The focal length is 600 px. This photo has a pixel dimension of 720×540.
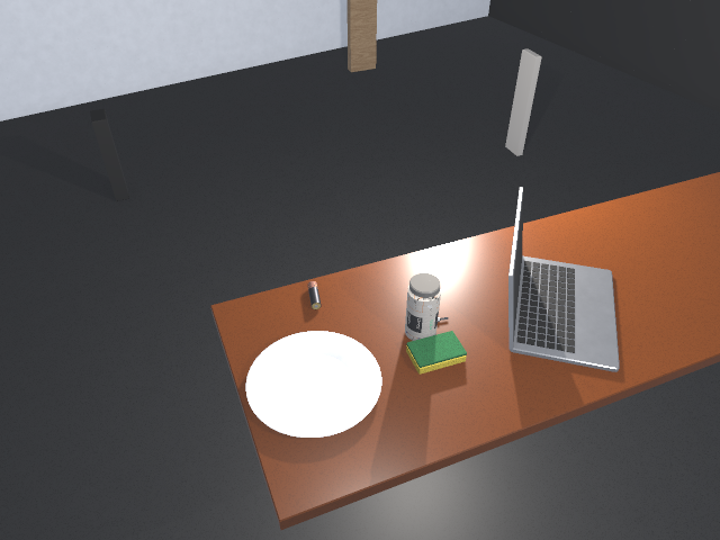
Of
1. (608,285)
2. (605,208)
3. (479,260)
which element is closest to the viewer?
(608,285)

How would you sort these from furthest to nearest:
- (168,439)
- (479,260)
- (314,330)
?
(168,439)
(479,260)
(314,330)

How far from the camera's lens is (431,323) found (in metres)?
1.16

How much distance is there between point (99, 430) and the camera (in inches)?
79.13

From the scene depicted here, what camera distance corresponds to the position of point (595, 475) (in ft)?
6.18

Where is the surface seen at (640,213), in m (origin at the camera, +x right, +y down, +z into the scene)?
(0.724, -0.147, 1.544)

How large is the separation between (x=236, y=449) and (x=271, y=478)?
3.440ft

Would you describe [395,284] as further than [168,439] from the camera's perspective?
No

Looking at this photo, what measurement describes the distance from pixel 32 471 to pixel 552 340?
65.41 inches

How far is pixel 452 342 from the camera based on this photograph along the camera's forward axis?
1.16 m

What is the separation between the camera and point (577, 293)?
129.3 cm

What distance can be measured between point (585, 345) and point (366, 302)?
1.480ft

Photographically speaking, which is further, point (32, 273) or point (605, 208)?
point (32, 273)

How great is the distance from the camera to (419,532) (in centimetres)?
174.4

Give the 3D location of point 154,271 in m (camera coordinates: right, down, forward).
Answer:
(-0.905, 0.007, 2.638)

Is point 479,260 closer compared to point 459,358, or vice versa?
point 459,358

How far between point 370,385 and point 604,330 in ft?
1.62

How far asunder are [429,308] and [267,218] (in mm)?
1935

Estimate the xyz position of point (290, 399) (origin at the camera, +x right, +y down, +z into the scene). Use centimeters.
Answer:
(-12.5, 23.5, 108.4)

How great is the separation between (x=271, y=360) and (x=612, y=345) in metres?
0.67

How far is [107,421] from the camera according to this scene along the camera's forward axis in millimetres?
2038

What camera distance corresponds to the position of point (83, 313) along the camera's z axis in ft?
8.00

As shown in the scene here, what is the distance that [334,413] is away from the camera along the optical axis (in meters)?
1.06
